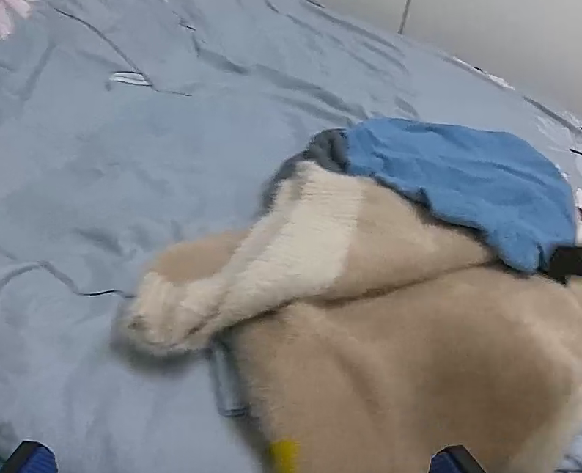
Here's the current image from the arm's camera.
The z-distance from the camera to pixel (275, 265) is 11.1 inches.
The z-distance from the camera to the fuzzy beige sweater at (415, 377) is 10.5 inches.
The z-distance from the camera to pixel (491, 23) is 47.1 inches.
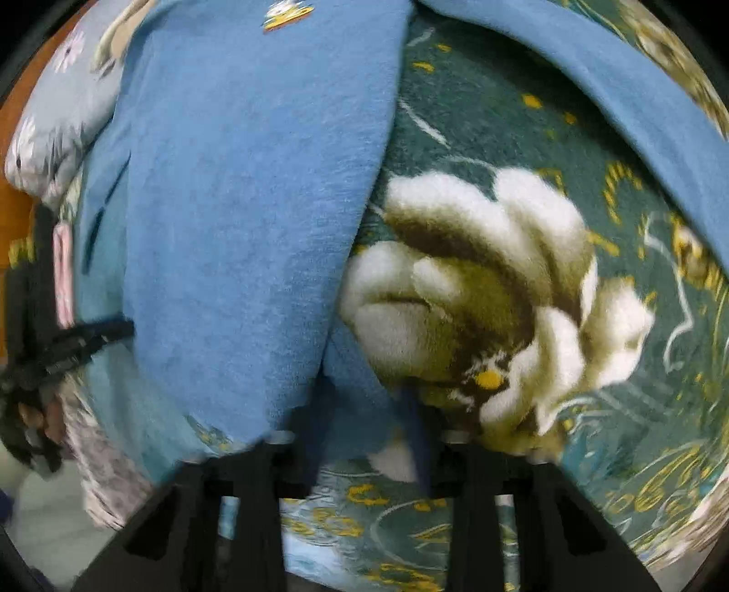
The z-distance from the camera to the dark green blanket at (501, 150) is 3.6 inches.
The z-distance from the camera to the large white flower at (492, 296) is 4.1 inches.
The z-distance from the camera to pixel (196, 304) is 6.0 inches.
